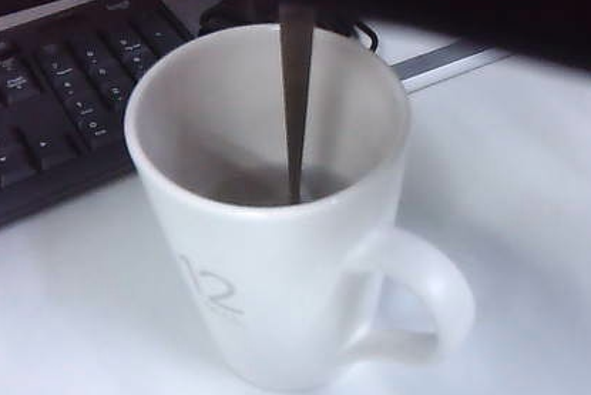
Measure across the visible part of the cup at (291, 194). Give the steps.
Actual size ~ 13.4 cm
Opposite edges: (237, 29), (348, 367)
Size in the image = sqrt((348 - 237)**2 + (367 - 29)**2) = 356 px
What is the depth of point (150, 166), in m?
0.175
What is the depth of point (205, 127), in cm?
21.4
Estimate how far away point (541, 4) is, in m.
0.126
